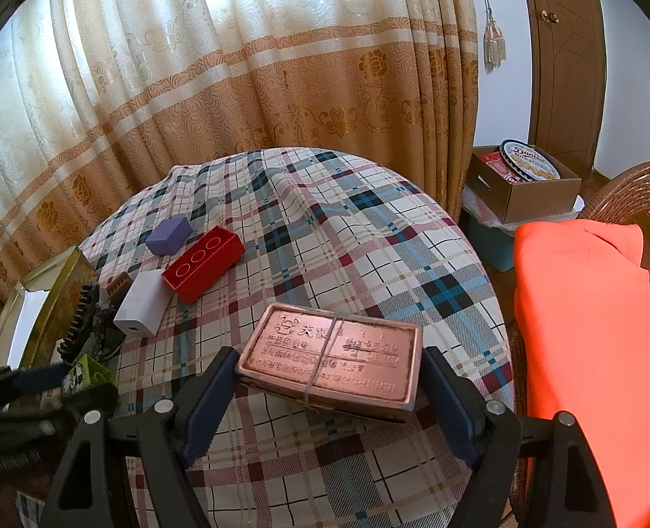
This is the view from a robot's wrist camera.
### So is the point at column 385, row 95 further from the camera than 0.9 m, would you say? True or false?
False.

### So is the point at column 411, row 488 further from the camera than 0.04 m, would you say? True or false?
True.

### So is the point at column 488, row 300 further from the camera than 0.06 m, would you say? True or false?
True.

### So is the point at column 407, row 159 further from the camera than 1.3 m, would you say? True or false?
False.

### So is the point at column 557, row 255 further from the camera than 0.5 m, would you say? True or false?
False.

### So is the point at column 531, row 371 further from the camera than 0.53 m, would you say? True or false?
False.

